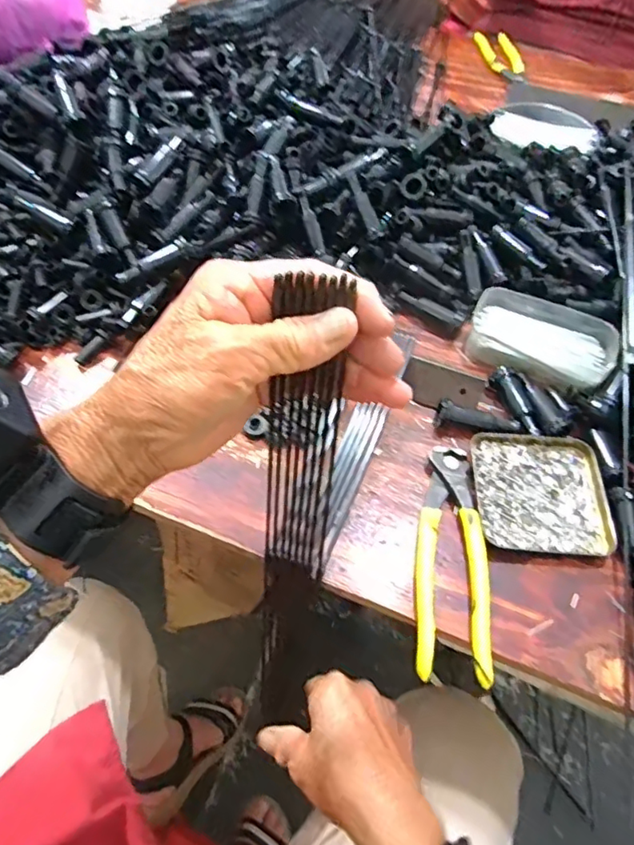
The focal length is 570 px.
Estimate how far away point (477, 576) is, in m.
0.393
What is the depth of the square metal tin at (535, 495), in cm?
43.6
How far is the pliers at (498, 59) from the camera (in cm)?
83.8
